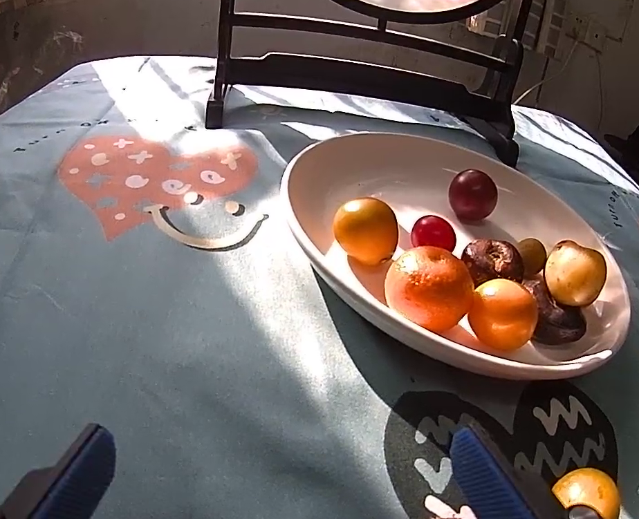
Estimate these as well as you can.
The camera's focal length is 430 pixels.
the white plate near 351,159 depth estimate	336 millimeters
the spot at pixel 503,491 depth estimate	80 millimeters
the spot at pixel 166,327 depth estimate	198 millimeters
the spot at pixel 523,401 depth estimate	202 millimeters
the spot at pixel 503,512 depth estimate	77 millimeters
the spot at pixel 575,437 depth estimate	188 millimeters
